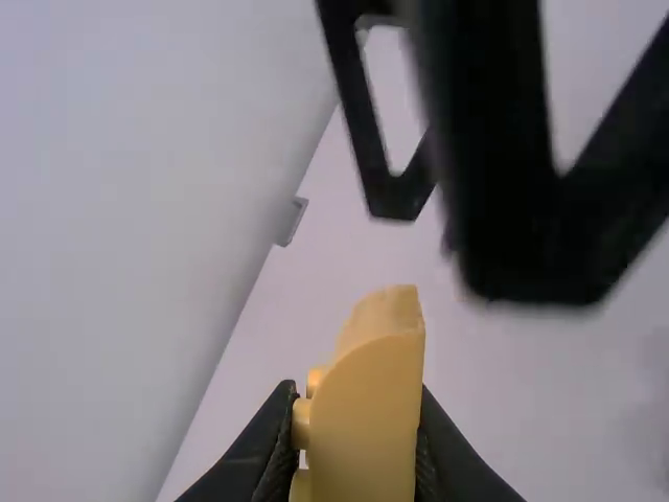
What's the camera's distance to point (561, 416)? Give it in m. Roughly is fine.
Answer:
0.26
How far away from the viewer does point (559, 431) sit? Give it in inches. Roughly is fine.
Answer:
10
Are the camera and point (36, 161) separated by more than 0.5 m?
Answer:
Nope
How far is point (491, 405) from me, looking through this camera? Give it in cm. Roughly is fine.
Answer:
29
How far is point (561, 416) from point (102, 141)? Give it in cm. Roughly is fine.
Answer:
44
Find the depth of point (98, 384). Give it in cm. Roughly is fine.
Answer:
44
